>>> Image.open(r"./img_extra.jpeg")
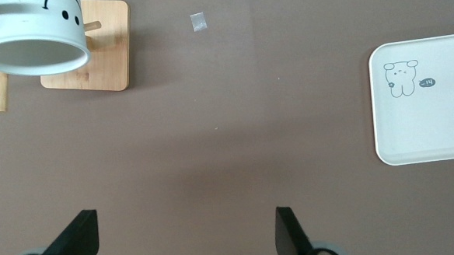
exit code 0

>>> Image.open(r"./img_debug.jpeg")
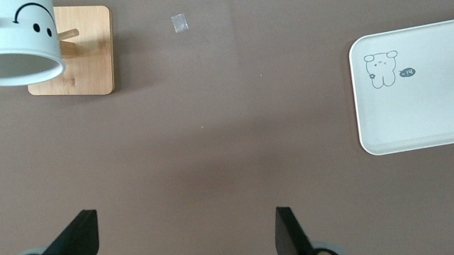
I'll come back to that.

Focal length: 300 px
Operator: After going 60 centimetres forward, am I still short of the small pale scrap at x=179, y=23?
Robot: no
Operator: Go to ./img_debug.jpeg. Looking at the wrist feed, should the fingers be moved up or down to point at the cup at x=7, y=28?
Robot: up
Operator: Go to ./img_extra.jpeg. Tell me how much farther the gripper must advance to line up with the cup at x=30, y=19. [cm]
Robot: 10.2 centimetres
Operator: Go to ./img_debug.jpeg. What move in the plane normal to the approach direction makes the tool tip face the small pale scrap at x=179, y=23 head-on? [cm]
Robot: left: 4.1 centimetres, then up: 16.8 centimetres
